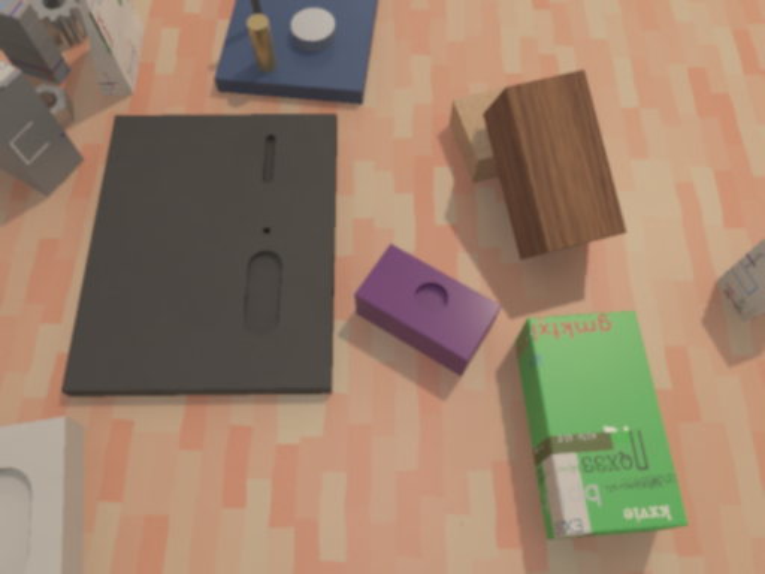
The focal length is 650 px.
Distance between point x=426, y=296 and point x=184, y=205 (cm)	15
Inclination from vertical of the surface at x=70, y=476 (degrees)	1
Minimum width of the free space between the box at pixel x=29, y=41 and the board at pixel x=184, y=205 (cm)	6
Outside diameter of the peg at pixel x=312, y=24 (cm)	3
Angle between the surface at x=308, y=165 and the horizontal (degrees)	0
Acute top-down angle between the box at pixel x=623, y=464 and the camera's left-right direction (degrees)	86
